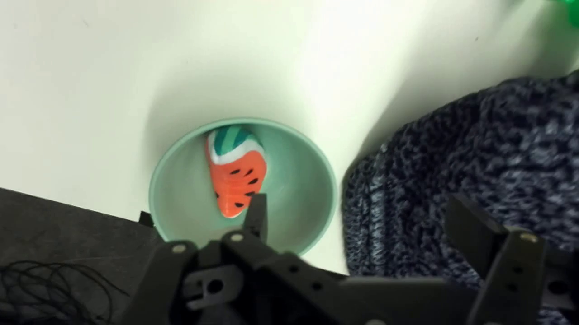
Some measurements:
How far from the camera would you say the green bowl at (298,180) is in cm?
About 36.1 cm.
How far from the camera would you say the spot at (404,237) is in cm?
About 39.5 cm.
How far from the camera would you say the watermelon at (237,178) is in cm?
About 31.9 cm.
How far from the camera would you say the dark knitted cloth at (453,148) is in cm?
About 30.2 cm.
